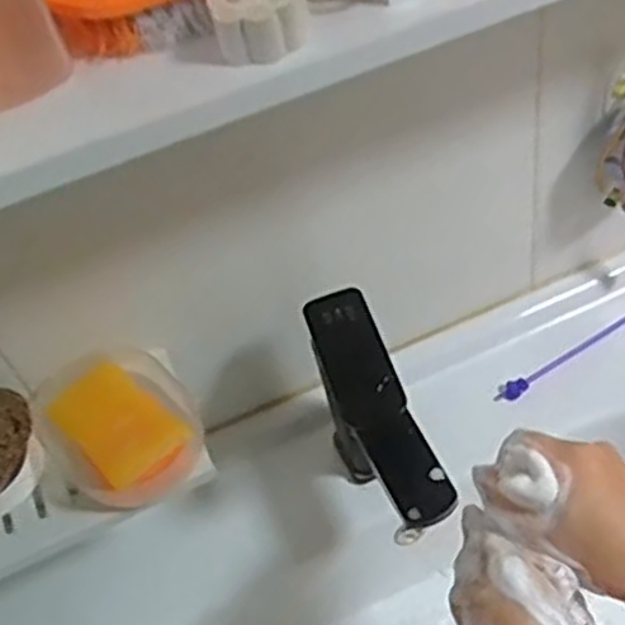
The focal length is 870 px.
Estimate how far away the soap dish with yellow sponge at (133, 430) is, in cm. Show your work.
Endpoints: (84, 358), (154, 503)
Actual size ≈ 10.6 cm
Size in the image = √((154 − 84)² + (503 − 358)²) = 161 px
Distance from the camera = focal length × actual size ÷ size in the image = 870 × 10.6 ÷ 161 = 57.3 cm
